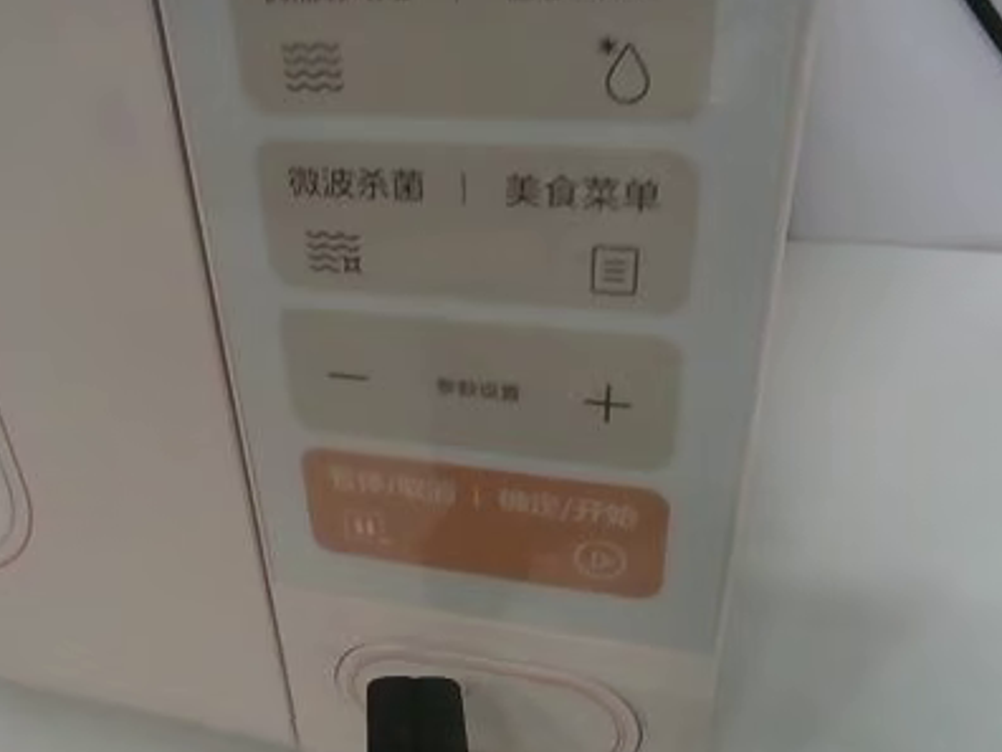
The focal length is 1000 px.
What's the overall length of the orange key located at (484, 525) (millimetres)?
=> around 58 mm
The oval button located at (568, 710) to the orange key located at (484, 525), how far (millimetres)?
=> It comes to 44 mm.
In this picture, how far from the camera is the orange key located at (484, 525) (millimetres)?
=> The camera is 161 mm from the orange key located at (484, 525).
